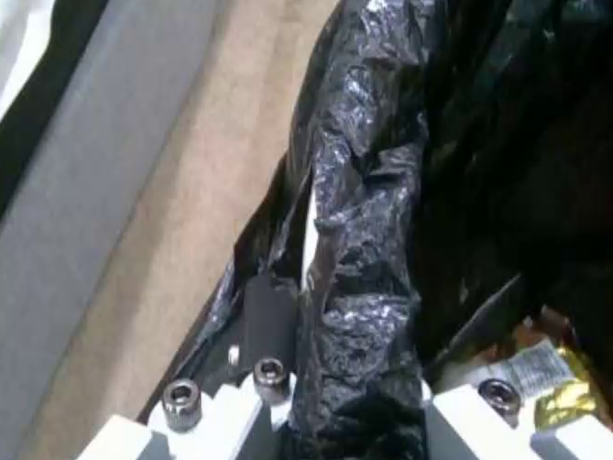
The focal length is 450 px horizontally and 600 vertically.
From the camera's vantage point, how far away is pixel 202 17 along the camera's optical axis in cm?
76.3

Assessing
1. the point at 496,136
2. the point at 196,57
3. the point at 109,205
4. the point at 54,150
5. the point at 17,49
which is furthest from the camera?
the point at 196,57

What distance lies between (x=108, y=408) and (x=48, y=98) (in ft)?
0.878

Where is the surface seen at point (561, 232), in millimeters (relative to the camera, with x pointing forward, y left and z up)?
(219, -119, -1)

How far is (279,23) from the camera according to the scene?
801 millimetres

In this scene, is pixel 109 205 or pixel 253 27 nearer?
pixel 109 205

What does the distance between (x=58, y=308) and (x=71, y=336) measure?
45mm

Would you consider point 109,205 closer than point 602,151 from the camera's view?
No

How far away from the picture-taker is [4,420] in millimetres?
453

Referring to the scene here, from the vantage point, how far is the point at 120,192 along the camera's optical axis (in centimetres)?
59.7

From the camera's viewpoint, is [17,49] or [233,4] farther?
[233,4]

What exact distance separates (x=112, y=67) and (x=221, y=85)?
0.222 metres

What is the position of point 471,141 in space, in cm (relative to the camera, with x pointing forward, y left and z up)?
(18.5, -6.5, 2.6)

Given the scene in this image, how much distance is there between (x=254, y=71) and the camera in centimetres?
74.8

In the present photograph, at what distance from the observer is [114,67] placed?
0.551m

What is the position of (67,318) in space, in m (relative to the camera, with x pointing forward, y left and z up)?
(0.529, 0.298, -0.082)

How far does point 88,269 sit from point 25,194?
13.6 centimetres

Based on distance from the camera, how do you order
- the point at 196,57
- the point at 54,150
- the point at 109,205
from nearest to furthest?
the point at 54,150, the point at 109,205, the point at 196,57

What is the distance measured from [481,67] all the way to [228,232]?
1.518 feet

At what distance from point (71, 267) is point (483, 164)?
1.606 ft

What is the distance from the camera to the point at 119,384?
51.1 centimetres

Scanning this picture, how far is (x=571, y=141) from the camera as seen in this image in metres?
0.197

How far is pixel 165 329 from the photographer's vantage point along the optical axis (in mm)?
539
